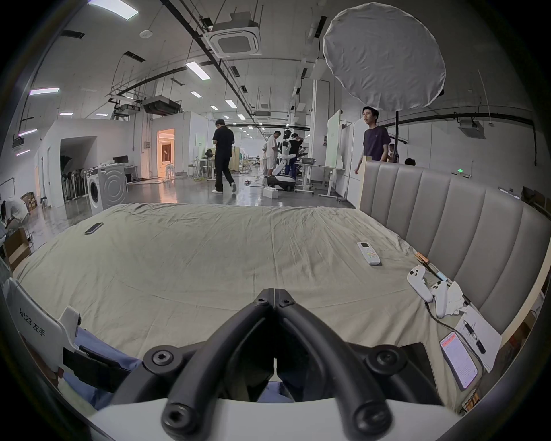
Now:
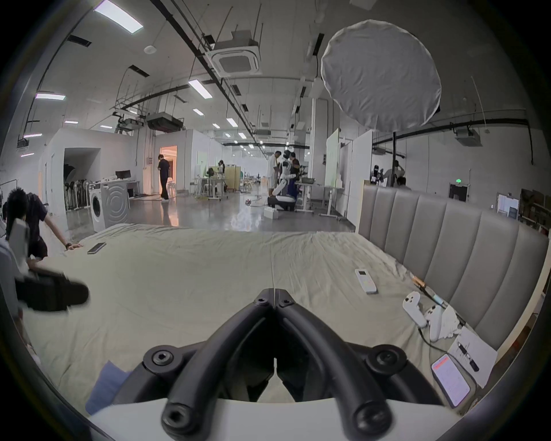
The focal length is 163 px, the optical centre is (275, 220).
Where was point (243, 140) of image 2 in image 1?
[242, 122]
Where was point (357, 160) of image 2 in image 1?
[358, 143]
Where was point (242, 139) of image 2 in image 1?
[241, 120]
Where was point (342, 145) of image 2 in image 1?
[343, 126]
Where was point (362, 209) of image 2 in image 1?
[364, 186]
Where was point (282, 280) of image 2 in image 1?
[282, 249]
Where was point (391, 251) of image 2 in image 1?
[393, 227]
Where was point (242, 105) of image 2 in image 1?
[241, 86]
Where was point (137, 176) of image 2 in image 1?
[135, 161]
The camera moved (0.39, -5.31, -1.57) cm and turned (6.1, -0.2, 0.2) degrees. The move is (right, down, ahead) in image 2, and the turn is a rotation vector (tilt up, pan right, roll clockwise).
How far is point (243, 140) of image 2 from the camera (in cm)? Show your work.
In image 1: (242, 122)
Lens distortion: too large to triangulate
Estimated depth ≈ 688.2 cm
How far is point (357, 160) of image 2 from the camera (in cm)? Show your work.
In image 1: (358, 143)
Lens distortion: too large to triangulate
Estimated depth ≈ 277.3 cm
